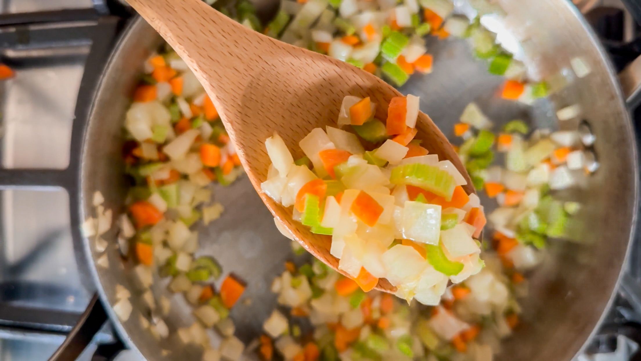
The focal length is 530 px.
The actual distance between the white onion piece at pixel (279, 154) and the diced carrot at pixel (396, 115) is close to 4 cm.
Of the diced carrot at pixel (396, 115) and point (140, 258), the one nearer the lens is the diced carrot at pixel (396, 115).
Ranking the white onion piece at pixel (279, 154) and point (129, 248) by depth, the farther comes out as point (129, 248).
